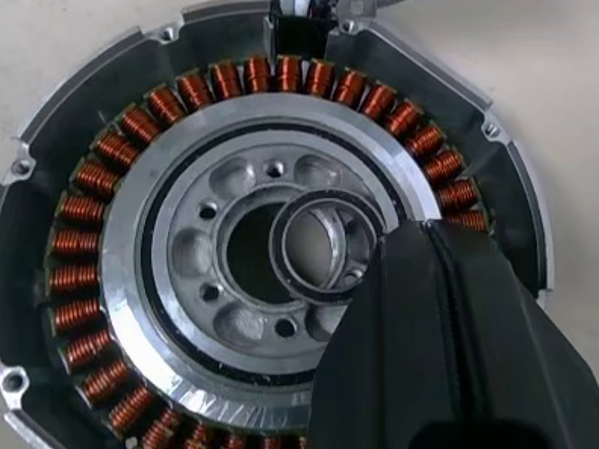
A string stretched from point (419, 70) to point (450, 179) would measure 2.2 centimetres.
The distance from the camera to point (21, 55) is 13.6 centimetres.
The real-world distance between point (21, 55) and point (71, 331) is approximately 7.0 centimetres.
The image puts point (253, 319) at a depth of 10.2 centimetres.
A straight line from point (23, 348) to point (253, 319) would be 3.5 centimetres long.
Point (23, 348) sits 9.8 centimetres from the camera.
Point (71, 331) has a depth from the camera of 10.1 centimetres.
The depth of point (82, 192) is 10.9 centimetres.
